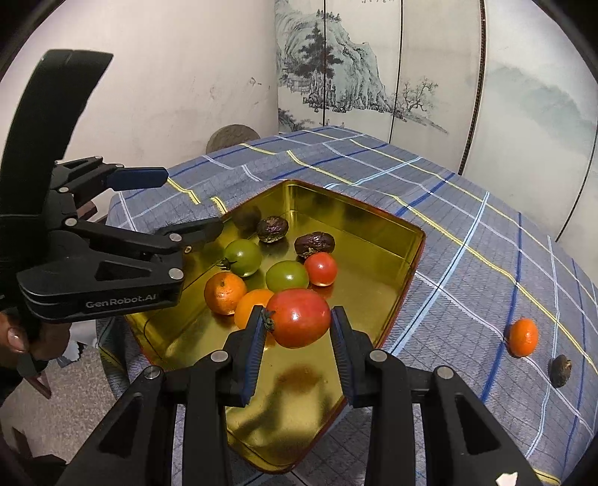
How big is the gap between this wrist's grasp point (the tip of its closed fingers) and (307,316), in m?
0.02

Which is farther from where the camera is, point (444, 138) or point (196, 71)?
point (196, 71)

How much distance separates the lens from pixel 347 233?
0.882ft

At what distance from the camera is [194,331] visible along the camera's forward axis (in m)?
0.18

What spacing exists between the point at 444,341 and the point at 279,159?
0.41m

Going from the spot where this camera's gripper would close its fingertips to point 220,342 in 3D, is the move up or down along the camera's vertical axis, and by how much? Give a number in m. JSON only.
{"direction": "down", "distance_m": 0.037}

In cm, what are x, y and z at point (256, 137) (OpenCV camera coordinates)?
(-31.7, -90.5, 160.8)

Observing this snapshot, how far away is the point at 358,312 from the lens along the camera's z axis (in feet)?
0.64

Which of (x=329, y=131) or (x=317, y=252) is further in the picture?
(x=329, y=131)

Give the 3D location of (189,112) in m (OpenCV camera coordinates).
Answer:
(-0.743, -0.971, 1.237)

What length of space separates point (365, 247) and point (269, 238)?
4.24 inches

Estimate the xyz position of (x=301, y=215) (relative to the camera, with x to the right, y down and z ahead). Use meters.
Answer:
(0.005, -0.050, 0.293)

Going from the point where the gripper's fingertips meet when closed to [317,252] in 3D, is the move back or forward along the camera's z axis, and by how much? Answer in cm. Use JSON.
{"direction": "forward", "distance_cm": 8.1}

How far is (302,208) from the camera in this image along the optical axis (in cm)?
28.8

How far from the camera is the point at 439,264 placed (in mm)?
237

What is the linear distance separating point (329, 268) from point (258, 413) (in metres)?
0.13

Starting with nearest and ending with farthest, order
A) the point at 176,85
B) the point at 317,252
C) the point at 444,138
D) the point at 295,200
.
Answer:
the point at 317,252 → the point at 295,200 → the point at 444,138 → the point at 176,85

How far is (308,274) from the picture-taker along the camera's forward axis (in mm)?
203

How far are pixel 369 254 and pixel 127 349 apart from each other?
268mm

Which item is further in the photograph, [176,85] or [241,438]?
[176,85]

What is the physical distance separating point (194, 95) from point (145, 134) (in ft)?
1.40

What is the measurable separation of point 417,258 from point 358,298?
66 millimetres

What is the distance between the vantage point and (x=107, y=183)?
121 mm

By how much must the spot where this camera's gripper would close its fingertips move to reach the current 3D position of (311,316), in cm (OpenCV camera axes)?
(0.6, -0.7, -2.2)

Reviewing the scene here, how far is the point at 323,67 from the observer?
1.07 meters

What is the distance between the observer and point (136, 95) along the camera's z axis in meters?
0.91

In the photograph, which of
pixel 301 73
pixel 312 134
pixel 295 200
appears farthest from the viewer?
pixel 301 73
